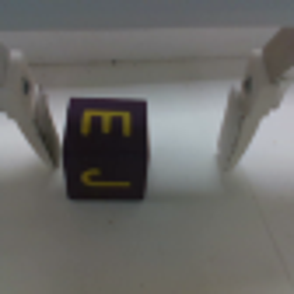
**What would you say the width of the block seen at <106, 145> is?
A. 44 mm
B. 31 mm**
B.

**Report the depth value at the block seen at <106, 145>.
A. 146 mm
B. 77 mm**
A.

